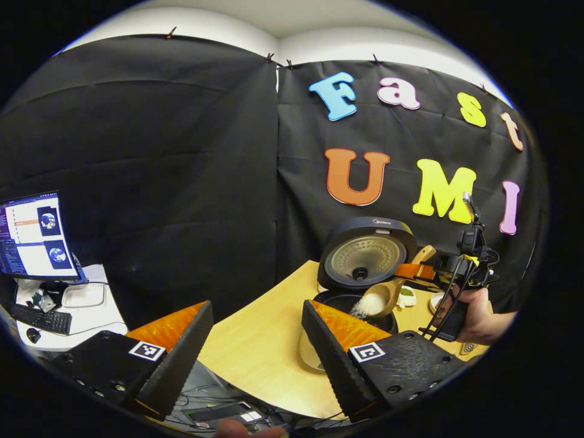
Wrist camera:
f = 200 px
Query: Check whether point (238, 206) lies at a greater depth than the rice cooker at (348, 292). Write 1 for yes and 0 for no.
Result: 1
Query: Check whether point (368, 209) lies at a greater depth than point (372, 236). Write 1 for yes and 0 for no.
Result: 1
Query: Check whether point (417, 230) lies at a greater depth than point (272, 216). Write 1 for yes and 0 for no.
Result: 0
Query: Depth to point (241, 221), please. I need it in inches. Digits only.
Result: 35.1
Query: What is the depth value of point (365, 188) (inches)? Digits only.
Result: 33.6
